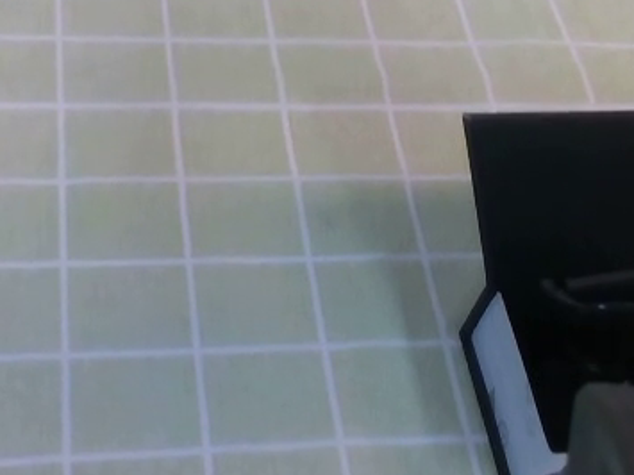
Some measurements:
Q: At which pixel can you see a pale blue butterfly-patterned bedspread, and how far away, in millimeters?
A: Not in frame.
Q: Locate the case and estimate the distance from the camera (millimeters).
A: column 629, row 188, 393 mm
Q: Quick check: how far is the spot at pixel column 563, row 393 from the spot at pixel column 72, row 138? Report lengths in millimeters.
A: About 218 mm.
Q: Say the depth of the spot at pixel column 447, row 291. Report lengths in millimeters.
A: About 429 mm.
